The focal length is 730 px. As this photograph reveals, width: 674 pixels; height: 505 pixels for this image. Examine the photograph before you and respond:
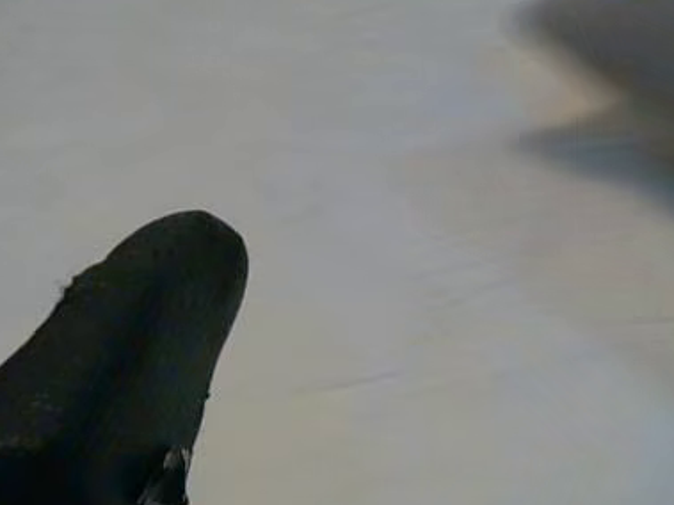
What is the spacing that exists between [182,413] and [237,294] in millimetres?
25

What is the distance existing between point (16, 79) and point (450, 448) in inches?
16.56

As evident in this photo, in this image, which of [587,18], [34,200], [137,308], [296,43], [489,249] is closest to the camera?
[137,308]

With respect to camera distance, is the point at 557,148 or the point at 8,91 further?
the point at 8,91

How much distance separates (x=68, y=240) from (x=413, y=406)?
8.32 inches

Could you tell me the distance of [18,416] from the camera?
0.064 m

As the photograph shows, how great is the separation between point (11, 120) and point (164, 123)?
0.109 meters

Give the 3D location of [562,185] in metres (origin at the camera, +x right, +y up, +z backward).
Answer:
(0.118, 0.034, -0.369)

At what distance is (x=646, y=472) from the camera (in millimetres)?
263

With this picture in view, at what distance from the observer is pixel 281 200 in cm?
39.5

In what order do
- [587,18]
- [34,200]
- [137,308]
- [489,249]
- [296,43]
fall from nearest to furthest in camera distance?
[137,308] → [587,18] → [489,249] → [34,200] → [296,43]

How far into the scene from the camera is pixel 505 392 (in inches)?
11.53

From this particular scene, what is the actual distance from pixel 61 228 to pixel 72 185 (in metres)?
0.037

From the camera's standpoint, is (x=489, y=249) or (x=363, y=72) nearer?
(x=489, y=249)

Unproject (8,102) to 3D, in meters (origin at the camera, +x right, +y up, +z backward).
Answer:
(-0.222, 0.102, -0.513)

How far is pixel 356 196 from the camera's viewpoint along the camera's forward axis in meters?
0.388

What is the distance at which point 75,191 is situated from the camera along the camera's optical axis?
16.86 inches

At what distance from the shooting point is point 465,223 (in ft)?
1.186

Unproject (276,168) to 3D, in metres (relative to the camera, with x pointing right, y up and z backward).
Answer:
(-0.033, 0.047, -0.416)

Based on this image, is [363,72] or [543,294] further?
[363,72]

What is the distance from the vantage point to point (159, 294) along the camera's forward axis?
0.079m

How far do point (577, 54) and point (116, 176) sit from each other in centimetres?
26.9

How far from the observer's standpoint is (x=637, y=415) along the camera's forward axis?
0.910 feet
